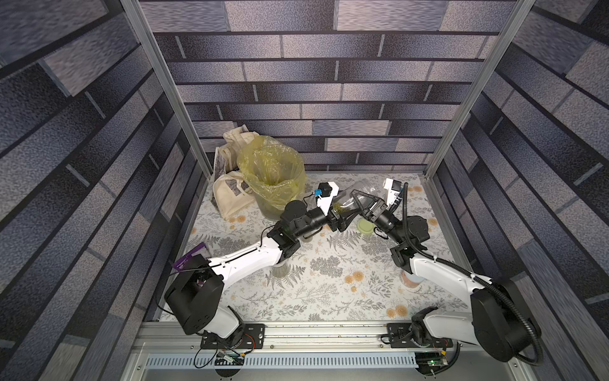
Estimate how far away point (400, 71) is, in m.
0.890
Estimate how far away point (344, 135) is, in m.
1.110
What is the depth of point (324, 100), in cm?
97.3
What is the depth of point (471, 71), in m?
0.879
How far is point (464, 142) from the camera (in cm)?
100.2
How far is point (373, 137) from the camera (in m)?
1.115
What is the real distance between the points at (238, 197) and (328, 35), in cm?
71.9
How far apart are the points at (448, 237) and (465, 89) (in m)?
0.619
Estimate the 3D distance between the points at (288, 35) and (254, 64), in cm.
16.3
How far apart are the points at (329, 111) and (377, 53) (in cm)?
28.2
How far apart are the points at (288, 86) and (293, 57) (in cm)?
10.8
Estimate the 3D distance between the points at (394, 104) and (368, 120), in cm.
12.6
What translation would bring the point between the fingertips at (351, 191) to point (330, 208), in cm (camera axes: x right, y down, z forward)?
-6.5, 4.7, -3.4
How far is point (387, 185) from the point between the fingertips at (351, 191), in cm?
10.6
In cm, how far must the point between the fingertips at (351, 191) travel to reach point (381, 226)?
13.4
